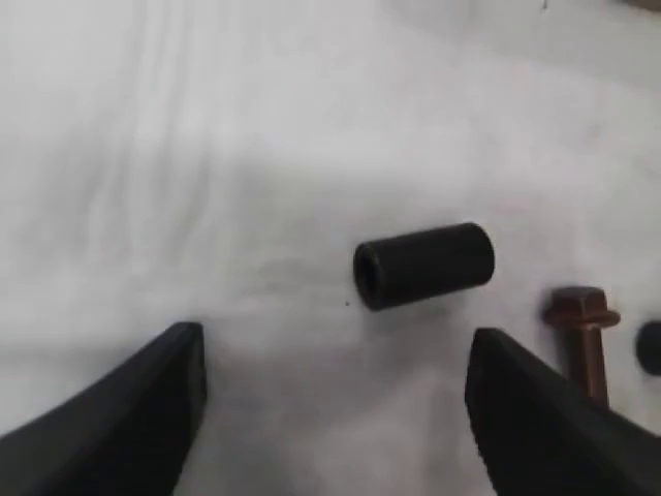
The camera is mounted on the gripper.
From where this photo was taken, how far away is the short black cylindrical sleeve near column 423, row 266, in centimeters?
Roughly 11.7 cm.
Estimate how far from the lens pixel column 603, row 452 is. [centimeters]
About 7.0 cm.
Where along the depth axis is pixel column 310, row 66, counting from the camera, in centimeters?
12.9 cm.
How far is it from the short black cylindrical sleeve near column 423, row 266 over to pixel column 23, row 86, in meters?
Just about 0.095 m.
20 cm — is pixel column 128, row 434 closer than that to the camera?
yes
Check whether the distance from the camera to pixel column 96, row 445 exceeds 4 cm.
yes
